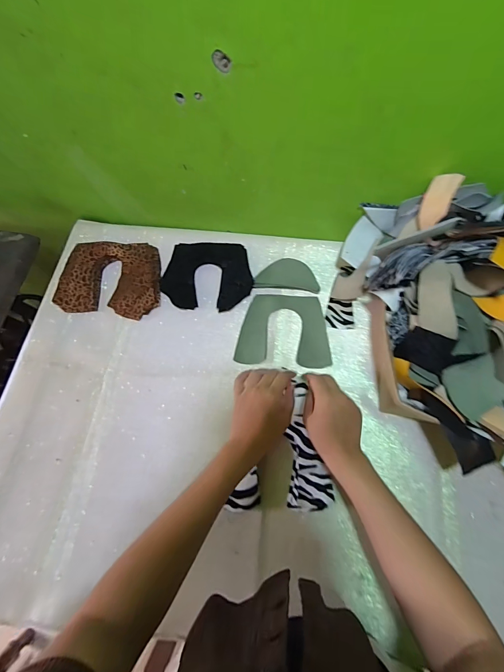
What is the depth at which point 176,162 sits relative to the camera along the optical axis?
1.630 ft

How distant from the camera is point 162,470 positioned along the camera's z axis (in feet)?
1.920

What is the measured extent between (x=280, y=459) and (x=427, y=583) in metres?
0.236

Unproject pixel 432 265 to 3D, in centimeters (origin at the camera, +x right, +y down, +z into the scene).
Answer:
(23.8, -9.5, 40.2)

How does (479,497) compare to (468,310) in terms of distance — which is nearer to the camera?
(468,310)

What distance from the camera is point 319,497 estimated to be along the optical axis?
0.508 meters

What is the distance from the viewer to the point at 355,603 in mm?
485

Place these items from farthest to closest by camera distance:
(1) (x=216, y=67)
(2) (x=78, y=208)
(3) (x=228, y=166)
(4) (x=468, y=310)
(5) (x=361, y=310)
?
(2) (x=78, y=208) → (5) (x=361, y=310) → (3) (x=228, y=166) → (4) (x=468, y=310) → (1) (x=216, y=67)

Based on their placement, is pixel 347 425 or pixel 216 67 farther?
pixel 347 425

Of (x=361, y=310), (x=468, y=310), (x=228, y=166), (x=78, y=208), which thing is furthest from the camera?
(x=78, y=208)

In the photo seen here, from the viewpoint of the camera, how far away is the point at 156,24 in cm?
30.5

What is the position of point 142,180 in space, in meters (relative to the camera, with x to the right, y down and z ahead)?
(-0.181, -0.271, 0.565)

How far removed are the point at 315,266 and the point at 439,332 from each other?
27.6 cm

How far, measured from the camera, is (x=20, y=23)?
0.337 m

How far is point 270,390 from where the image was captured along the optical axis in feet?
1.524

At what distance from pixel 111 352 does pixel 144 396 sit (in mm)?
100

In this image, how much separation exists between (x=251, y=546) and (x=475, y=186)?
0.601 m

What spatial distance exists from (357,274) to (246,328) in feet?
0.698

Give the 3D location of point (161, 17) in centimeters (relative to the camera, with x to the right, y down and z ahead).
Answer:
(-8.9, -31.4, 29.7)

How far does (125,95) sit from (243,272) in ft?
1.029

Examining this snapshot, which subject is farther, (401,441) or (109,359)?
(109,359)

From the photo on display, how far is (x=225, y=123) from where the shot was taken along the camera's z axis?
1.345 feet

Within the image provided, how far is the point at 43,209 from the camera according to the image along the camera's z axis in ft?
2.179
